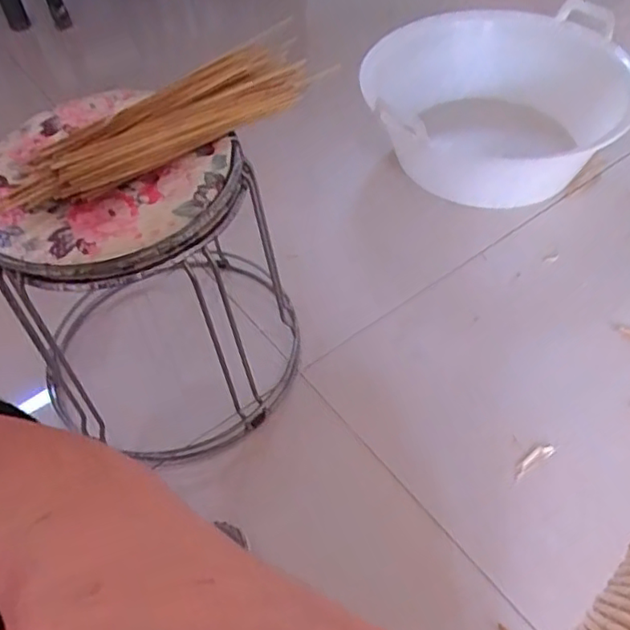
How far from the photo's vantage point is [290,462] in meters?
0.834

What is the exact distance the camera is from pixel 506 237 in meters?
1.094

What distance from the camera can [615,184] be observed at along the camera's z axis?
1138mm

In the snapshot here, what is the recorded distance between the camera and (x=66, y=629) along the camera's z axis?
0.415 feet

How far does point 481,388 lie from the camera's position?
86.7 cm

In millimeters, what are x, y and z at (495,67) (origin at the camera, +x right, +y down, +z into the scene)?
(354, -484, 1213)

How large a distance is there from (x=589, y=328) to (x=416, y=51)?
62.8 cm

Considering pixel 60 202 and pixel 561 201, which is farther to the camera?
pixel 561 201

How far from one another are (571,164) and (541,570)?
2.399 feet

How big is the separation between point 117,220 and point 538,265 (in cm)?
69.0

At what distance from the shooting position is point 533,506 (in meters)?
0.769

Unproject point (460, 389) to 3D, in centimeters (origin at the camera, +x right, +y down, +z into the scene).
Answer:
(20.3, 10.5, 87.1)

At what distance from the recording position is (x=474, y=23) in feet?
3.841

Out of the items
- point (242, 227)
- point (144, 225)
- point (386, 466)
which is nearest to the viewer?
point (144, 225)

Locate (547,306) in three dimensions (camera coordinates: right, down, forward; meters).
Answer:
(0.359, -0.012, 0.954)

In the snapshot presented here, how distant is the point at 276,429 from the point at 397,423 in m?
0.167

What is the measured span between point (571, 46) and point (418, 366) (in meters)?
0.716

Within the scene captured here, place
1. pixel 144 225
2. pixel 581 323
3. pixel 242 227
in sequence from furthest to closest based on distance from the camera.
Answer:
pixel 242 227, pixel 581 323, pixel 144 225

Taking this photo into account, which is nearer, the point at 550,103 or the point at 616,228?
the point at 616,228

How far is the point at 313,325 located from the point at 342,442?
478 mm

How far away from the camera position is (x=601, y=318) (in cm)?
92.7

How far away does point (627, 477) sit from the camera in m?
0.766

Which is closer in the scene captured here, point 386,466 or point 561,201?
point 386,466
